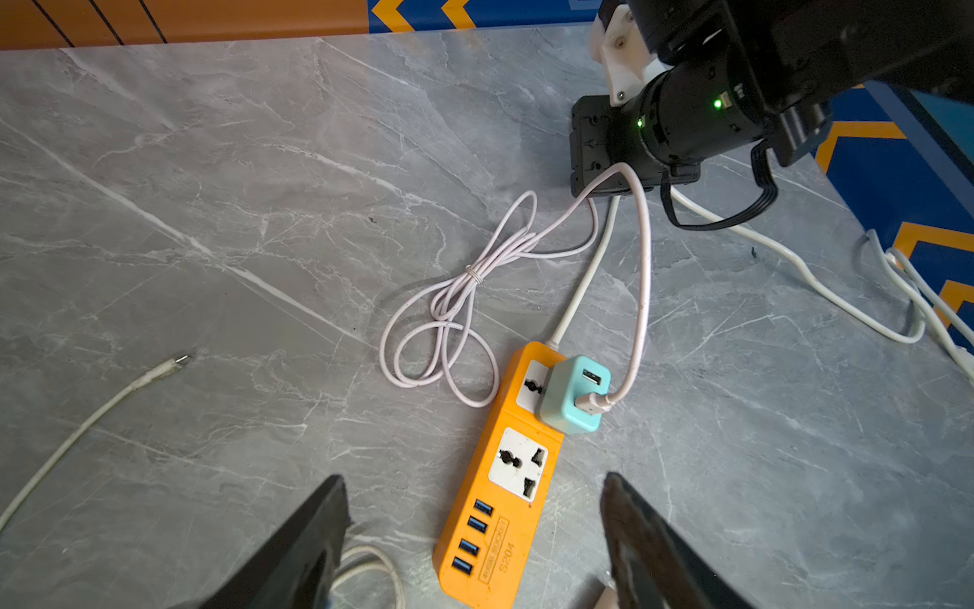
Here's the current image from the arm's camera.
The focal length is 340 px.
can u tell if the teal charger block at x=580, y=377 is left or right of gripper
Easy: right.

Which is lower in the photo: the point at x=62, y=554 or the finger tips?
In the photo, the point at x=62, y=554 appears lower than the finger tips.

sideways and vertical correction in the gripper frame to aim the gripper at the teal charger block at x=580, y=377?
The gripper should go 6.4 cm right and 4.8 cm down.

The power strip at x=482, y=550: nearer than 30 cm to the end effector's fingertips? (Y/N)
Y

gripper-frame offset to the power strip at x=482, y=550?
The fingertips will meet the power strip at x=482, y=550 after a gripper-frame move of 0.4 cm right, 13.5 cm down and 5.9 cm forward.

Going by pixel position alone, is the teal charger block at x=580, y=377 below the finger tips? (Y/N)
N.

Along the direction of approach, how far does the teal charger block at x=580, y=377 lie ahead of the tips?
It's 10.5 cm.

